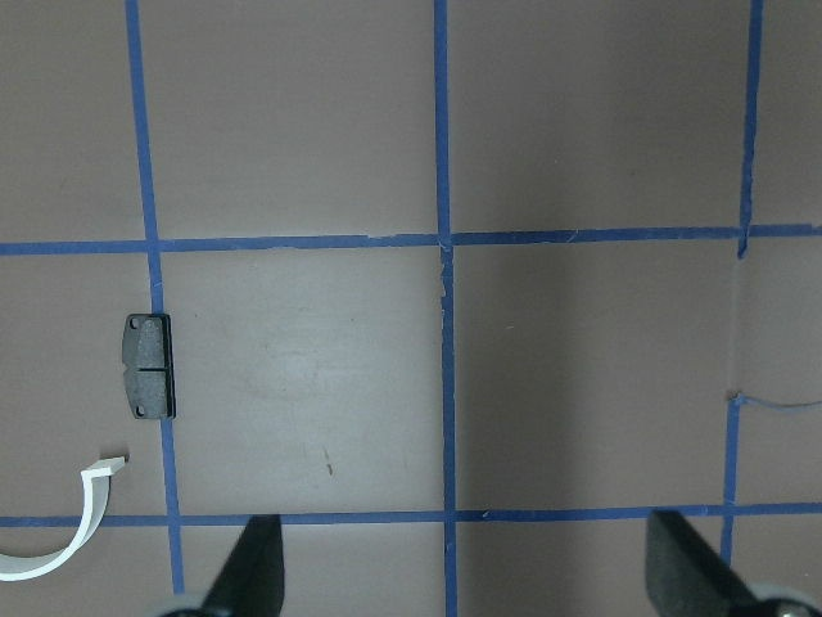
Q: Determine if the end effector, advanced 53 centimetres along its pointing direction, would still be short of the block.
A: No.
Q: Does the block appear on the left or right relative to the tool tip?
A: Left.
